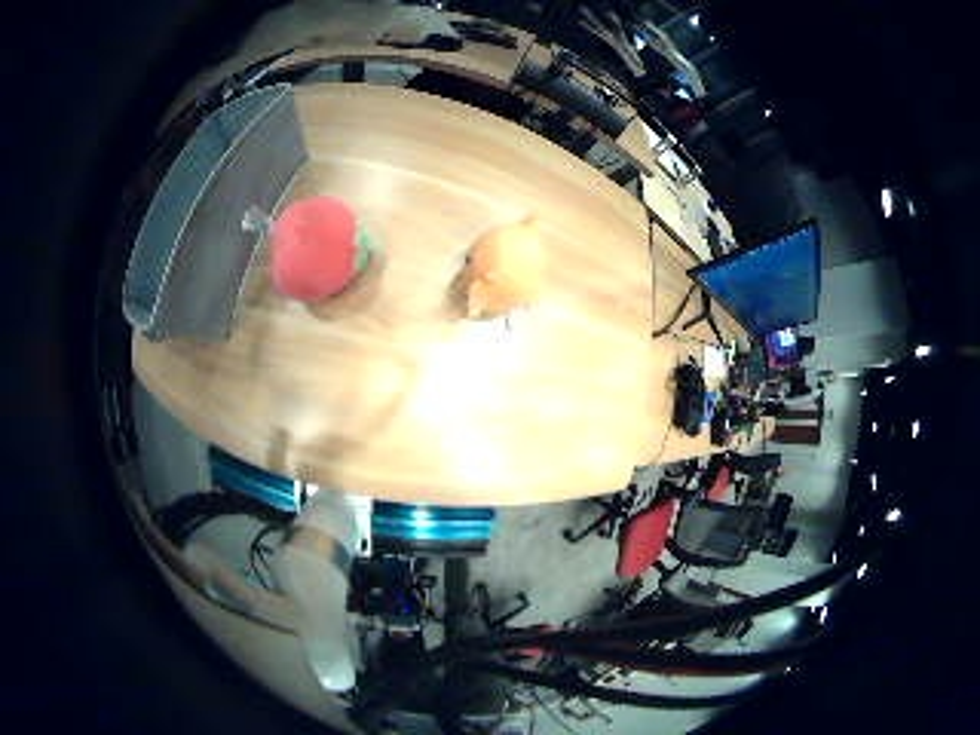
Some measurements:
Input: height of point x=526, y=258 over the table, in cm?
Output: Approx. 11.8 cm.
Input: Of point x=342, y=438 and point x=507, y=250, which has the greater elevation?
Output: Point x=507, y=250.
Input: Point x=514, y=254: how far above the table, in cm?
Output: Approx. 11.7 cm.
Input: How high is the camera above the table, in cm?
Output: Approx. 31.9 cm.
